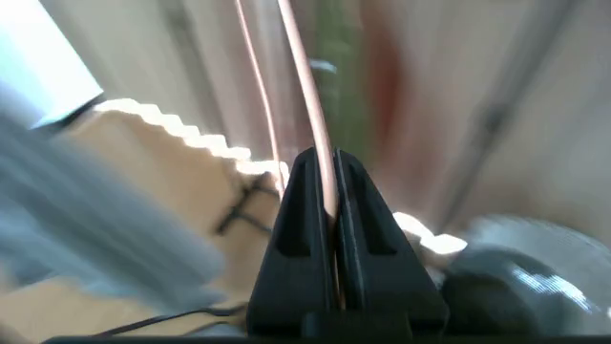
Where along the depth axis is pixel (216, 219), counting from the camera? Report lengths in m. 1.28 meters.
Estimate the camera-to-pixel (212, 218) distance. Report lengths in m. 1.28 meters.
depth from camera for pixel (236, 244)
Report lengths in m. 1.22 meters.
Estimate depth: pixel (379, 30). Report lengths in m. 0.66 meters.
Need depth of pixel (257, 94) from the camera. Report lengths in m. 1.00 meters.
